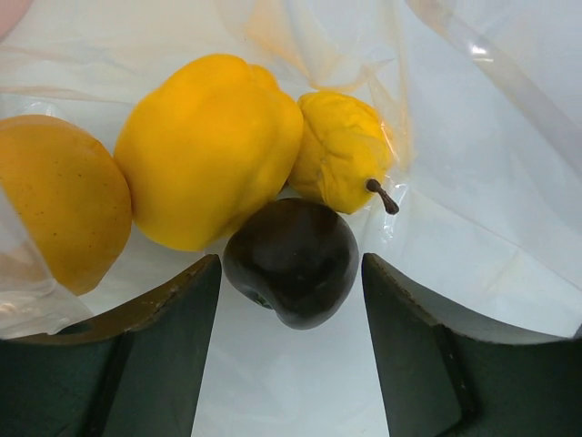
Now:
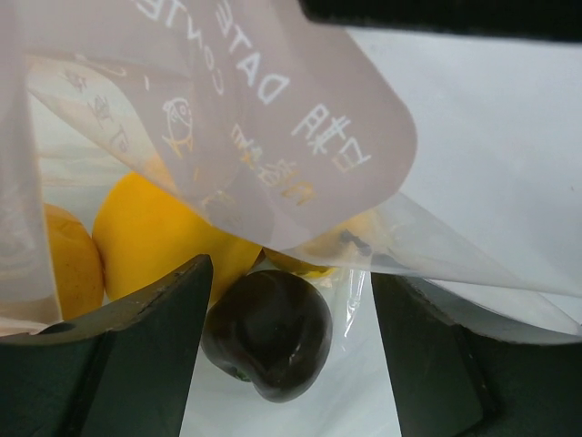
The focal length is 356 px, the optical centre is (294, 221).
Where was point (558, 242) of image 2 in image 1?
out of view
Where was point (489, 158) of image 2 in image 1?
[531, 71]
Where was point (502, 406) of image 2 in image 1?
on the gripper
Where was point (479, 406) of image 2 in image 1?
on the gripper
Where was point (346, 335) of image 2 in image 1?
hidden
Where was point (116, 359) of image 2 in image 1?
on the gripper
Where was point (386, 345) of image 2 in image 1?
on the gripper
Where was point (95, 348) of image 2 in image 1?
on the gripper
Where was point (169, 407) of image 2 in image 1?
on the gripper
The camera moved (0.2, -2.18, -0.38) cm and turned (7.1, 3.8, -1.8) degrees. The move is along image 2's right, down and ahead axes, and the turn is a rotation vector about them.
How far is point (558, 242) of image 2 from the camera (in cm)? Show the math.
Same point in image 1: out of view, so can't triangulate
Estimated depth ≈ 28.7 cm
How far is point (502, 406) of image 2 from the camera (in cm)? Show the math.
Same point in image 1: it moves with the camera, so can't triangulate
Estimated depth ≈ 6.2 cm
